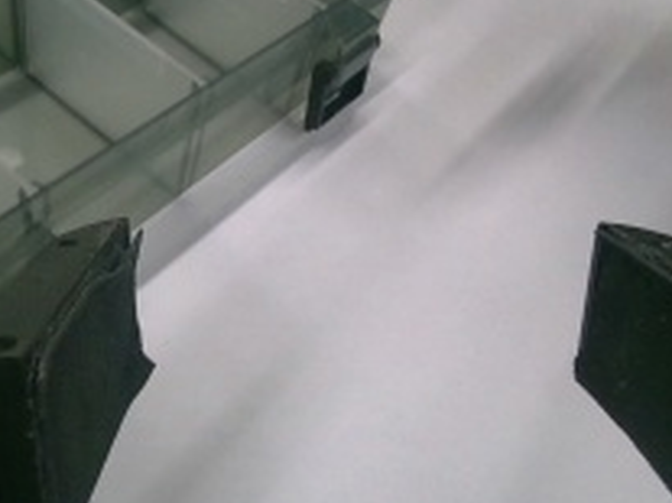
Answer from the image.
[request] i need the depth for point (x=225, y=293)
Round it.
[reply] 18 centimeters
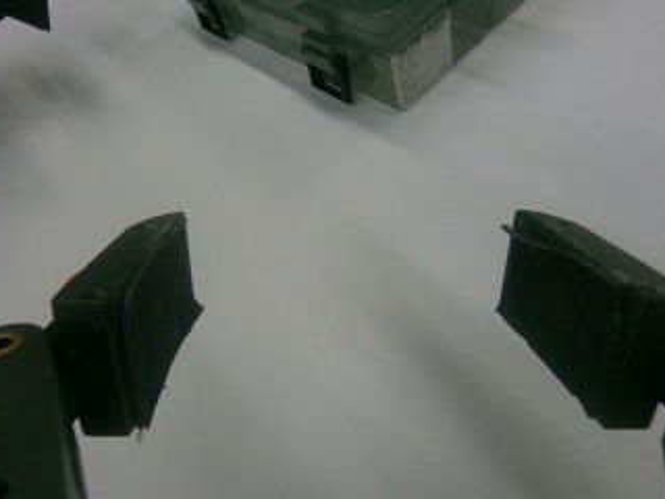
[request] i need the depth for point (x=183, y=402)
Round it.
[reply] 16 centimeters
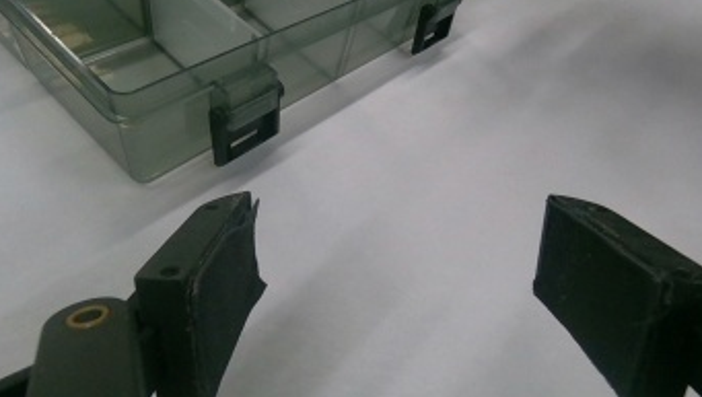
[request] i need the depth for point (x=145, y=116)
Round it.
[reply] 12 centimeters
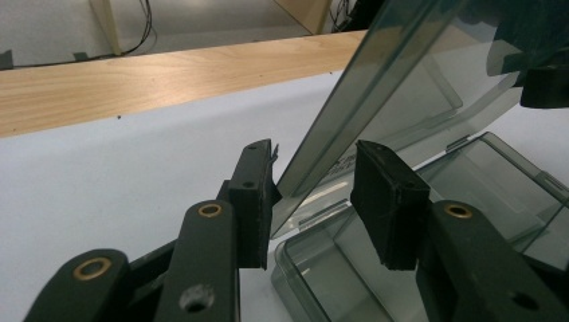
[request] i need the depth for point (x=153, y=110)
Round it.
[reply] 21 centimeters
